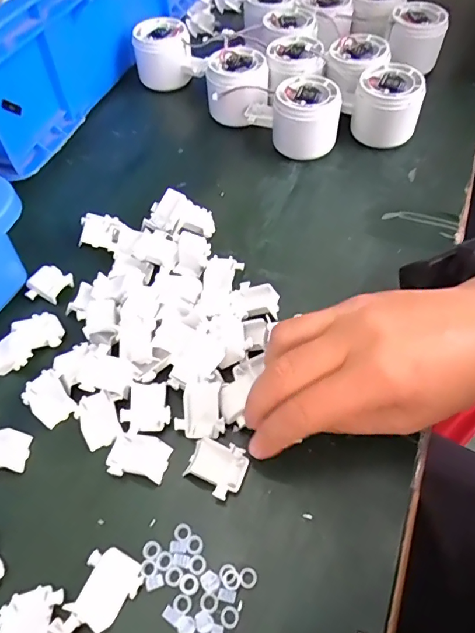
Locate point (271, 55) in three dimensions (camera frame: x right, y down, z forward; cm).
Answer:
(3.2, -24.7, 43.6)

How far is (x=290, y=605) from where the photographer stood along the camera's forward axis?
0.23 m

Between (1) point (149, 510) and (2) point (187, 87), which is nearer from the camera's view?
(1) point (149, 510)

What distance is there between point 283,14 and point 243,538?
49.9 centimetres

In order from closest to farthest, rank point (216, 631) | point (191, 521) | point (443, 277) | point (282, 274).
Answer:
1. point (216, 631)
2. point (191, 521)
3. point (443, 277)
4. point (282, 274)

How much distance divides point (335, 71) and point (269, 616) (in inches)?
16.73

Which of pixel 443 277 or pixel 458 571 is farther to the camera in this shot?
pixel 458 571

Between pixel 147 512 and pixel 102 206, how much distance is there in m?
0.26

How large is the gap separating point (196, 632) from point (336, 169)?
35.8 cm

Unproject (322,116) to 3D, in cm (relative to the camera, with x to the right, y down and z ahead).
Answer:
(7.2, -16.8, 38.9)

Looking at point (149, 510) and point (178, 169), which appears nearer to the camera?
point (149, 510)

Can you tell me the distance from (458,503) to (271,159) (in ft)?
1.09

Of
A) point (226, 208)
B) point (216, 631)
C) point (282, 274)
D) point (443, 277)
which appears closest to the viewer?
point (216, 631)

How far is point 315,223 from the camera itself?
0.37 meters

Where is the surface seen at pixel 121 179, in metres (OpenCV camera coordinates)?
(-0.105, -0.125, 0.419)

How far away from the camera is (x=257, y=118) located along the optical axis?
16.54 inches

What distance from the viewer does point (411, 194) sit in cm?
38.9

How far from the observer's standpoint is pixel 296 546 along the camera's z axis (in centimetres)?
24.0

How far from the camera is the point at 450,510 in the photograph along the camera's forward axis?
14.37 inches

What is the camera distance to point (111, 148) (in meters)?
0.45

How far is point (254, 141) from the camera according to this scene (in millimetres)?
446

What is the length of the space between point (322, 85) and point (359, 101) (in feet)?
0.12

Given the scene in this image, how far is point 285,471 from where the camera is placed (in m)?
0.26
